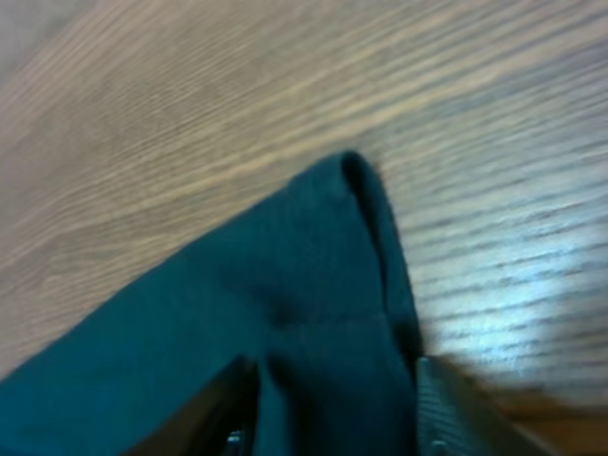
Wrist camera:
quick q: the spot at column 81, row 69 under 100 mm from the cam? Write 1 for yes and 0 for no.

0

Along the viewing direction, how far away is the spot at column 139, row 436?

5.7 in

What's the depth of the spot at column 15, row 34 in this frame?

11.3 in

